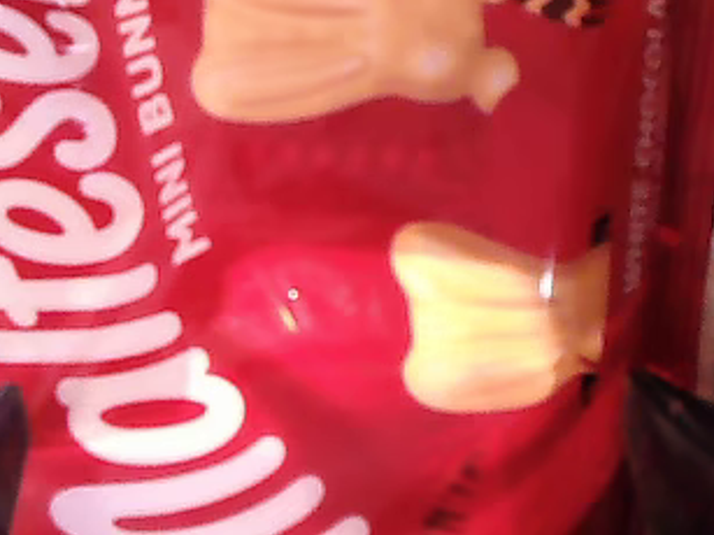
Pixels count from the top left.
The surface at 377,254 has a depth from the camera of 0.117 meters.
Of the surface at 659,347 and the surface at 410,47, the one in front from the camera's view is the surface at 410,47.
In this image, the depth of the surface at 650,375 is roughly 0.132 meters.
